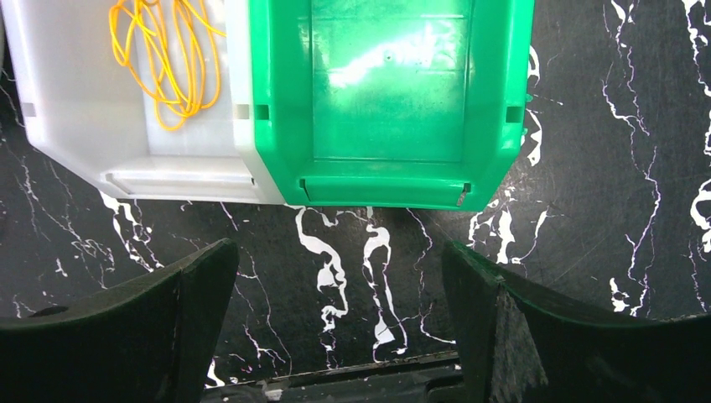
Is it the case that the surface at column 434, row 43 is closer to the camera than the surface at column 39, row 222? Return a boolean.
True

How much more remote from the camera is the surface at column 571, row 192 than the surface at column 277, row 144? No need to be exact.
About 64 mm.

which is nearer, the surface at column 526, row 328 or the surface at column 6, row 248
The surface at column 526, row 328.

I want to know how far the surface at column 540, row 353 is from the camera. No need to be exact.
About 71 mm.

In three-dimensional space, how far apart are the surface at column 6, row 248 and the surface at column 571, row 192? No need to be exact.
About 437 mm.

